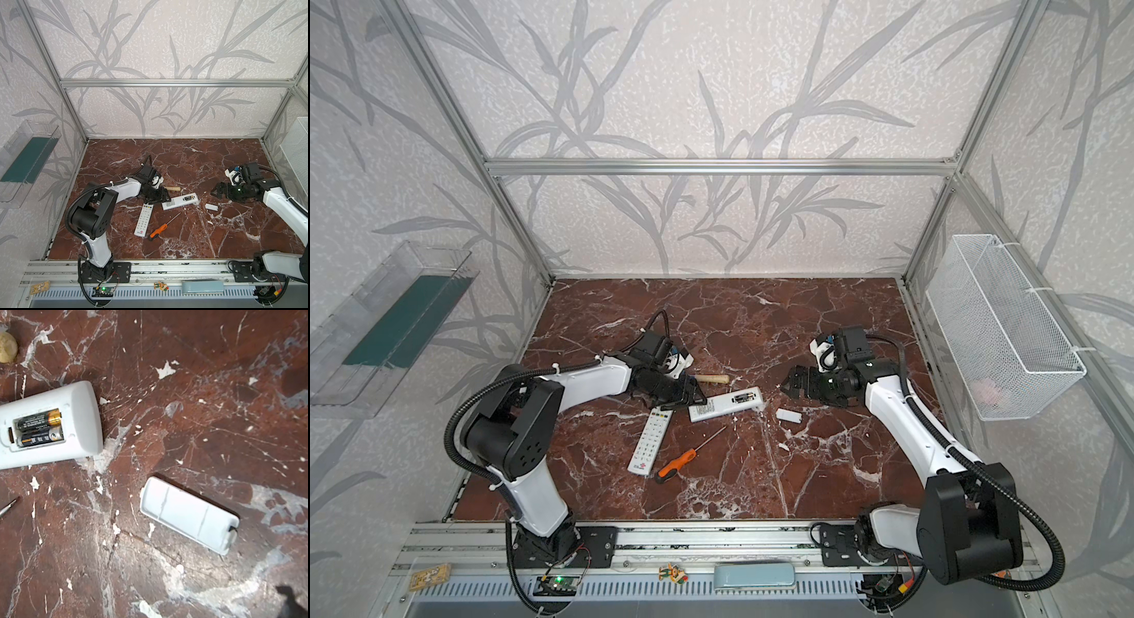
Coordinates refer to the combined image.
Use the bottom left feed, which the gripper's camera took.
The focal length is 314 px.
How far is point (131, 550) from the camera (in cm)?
22.4
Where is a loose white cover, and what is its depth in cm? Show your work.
Position in the image: (190, 514)
Opposite edges: (142, 492), (235, 538)
Apparent span = sqrt((235 - 142)**2 + (538 - 492)**2) = 104 px
Actual span ~ 6.3 cm
Distance from the camera = focal length * actual span / apparent span = 314 * 6.3 / 104 = 19.0 cm
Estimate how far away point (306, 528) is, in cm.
16.8
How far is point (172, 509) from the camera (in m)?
0.203
